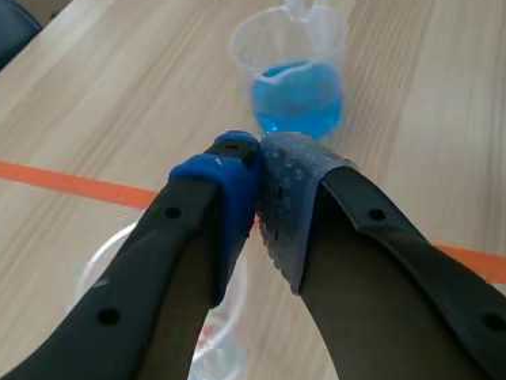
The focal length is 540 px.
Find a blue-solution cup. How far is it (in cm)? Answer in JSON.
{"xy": [289, 48], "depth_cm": 46.2}
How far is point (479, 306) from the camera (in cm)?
5.4
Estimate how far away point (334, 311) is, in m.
0.08
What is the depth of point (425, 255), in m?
0.06
